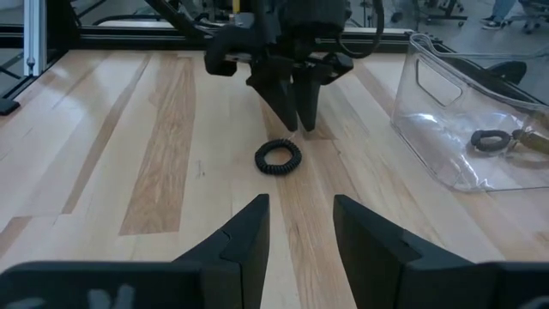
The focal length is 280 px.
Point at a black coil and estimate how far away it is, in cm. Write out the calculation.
Pixel: (269, 168)
Endpoints: (255, 157), (301, 157)
Apparent span = 301 - 255 = 46 px
Actual span ≈ 4.8 cm
Depth = focal length * actual span / apparent span = 280 * 4.8 / 46 = 29.2 cm
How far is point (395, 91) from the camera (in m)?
0.447
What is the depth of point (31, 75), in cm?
40.2
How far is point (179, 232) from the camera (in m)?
0.223
